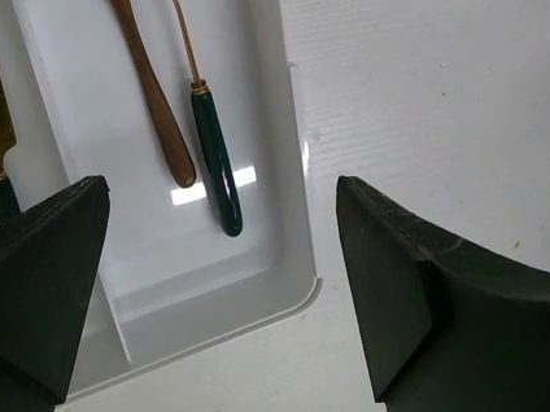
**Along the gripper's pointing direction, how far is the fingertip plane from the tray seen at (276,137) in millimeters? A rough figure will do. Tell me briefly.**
87 mm forward.

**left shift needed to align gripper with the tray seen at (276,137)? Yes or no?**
No.

